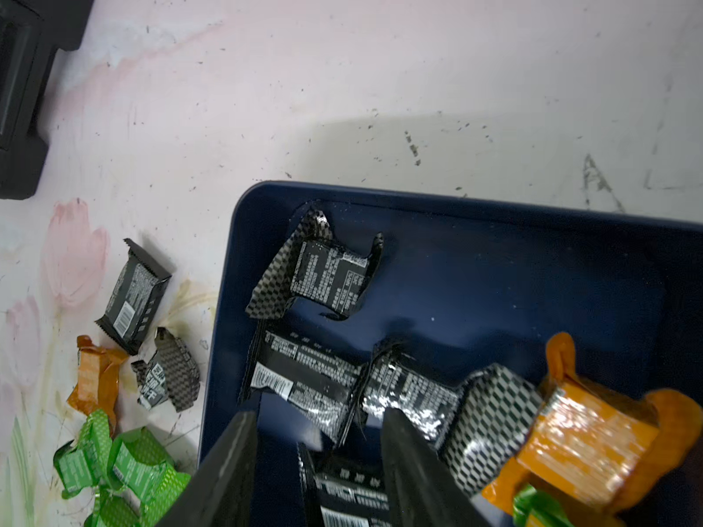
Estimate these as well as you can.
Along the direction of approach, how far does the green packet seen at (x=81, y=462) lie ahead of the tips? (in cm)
~9.6cm

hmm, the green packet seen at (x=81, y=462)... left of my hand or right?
left

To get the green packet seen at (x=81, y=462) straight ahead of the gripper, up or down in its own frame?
down

